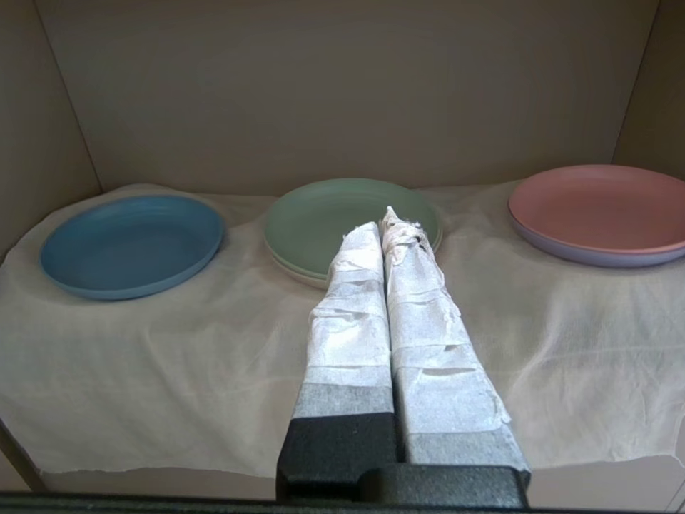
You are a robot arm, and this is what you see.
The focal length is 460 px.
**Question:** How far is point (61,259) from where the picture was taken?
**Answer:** Around 20 inches.

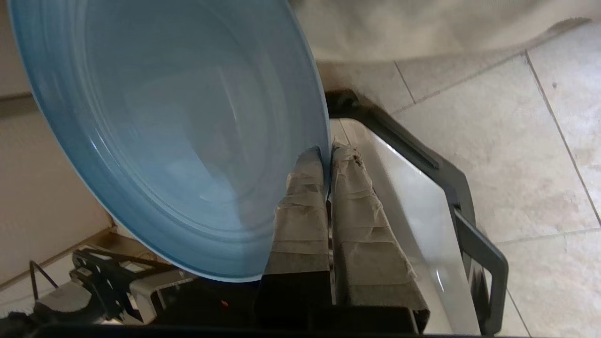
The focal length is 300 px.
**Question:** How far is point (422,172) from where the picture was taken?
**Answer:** Around 16 inches.

